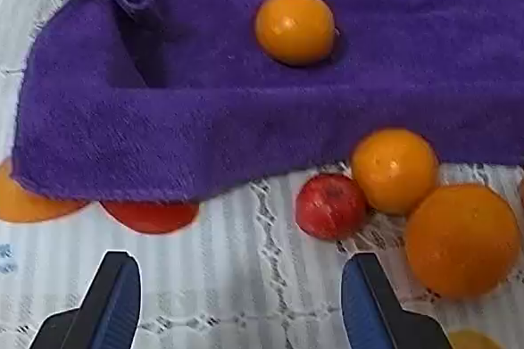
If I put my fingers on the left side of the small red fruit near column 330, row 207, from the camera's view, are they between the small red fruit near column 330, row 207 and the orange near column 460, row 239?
No.
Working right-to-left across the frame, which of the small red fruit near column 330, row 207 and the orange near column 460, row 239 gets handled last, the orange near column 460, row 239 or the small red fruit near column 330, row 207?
The small red fruit.
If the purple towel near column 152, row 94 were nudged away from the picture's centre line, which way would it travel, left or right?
Left.
